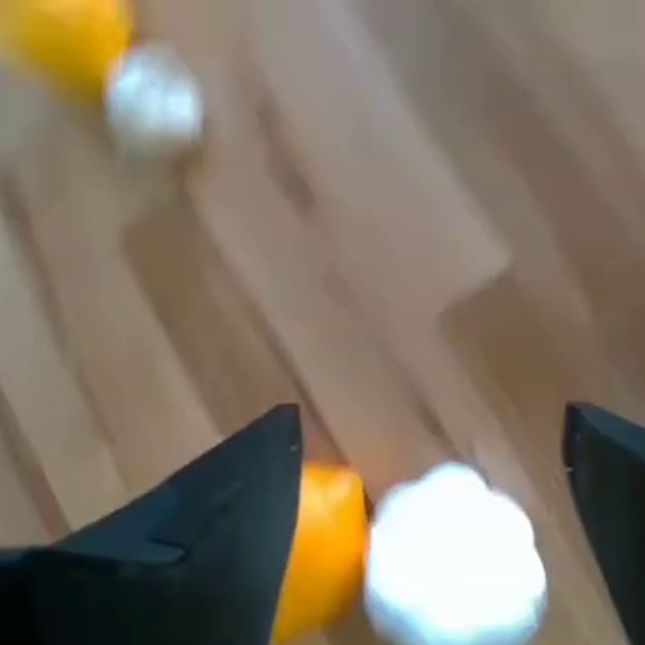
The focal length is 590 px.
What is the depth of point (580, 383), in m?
0.192
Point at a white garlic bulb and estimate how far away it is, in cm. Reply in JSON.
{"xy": [453, 555], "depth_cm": 16.0}
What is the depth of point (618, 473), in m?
0.085
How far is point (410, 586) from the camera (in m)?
0.158
